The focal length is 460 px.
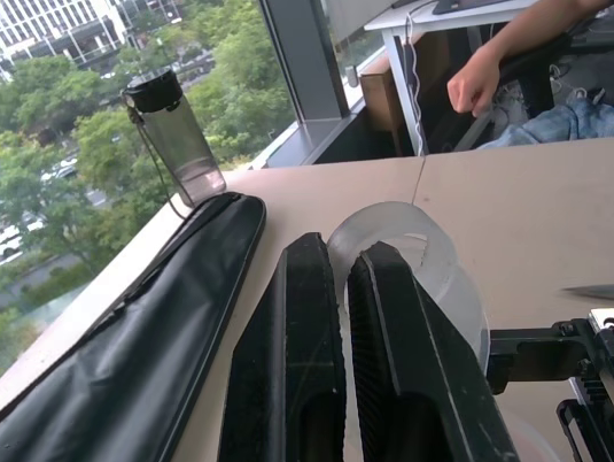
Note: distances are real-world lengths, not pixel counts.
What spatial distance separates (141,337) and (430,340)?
37.3cm

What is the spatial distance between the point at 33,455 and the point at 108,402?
61 millimetres

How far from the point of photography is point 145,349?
383 mm

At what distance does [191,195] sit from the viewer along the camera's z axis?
2.133ft

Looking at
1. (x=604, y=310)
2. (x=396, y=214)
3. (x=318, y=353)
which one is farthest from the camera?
(x=604, y=310)

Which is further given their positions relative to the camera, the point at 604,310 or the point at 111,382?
the point at 111,382

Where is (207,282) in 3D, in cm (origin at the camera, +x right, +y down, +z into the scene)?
(-9.7, 4.9, 43.5)

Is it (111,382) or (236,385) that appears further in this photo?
(111,382)

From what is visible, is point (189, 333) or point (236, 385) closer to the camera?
point (236, 385)

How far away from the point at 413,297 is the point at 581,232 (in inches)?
14.73

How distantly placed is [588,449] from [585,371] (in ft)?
0.094

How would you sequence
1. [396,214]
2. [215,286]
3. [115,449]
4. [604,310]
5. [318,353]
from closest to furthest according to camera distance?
1. [318,353]
2. [396,214]
3. [604,310]
4. [115,449]
5. [215,286]

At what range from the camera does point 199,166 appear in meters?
0.634

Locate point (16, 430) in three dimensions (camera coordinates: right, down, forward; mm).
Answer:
(-236, 162, 358)

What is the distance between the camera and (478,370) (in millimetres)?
66

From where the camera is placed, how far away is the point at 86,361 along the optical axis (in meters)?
0.397

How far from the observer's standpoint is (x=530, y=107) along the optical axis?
2.985 ft

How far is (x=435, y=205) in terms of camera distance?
0.478 m

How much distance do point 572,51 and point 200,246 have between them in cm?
81.8

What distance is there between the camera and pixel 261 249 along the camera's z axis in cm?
50.9

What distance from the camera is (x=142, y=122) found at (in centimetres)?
58.4

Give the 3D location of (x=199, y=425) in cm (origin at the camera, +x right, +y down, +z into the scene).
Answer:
(-8.3, 15.0, 34.6)

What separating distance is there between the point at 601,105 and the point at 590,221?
1.987 feet
